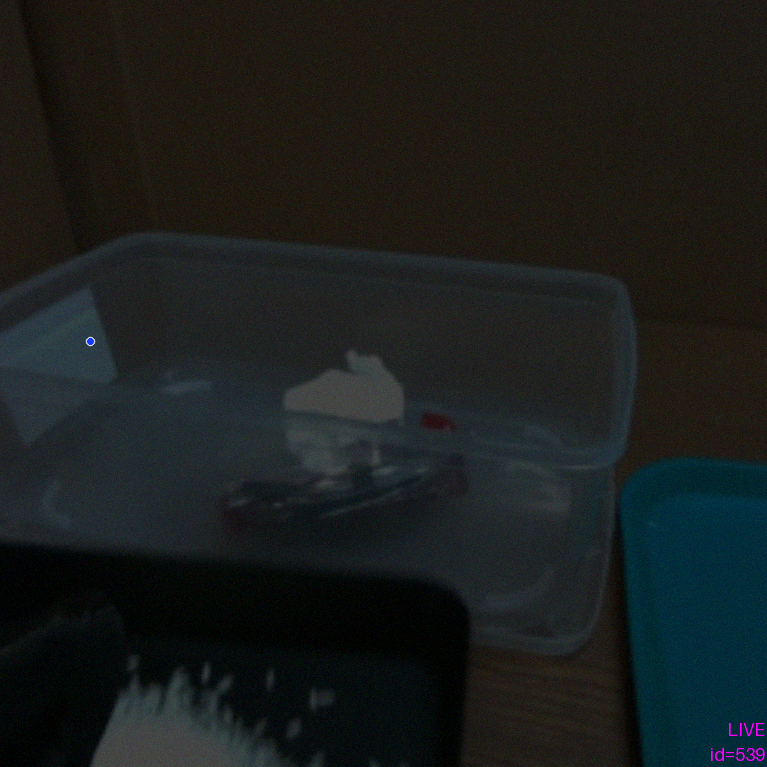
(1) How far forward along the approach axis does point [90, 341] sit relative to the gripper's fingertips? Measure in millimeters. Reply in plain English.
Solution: The forward distance from the fingertips along the approach axis to point [90, 341] is 307 mm.
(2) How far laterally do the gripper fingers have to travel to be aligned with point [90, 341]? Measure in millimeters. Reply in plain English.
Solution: With respect to the gripper tips, the lateral displacement of point [90, 341] is 217 mm to the left.
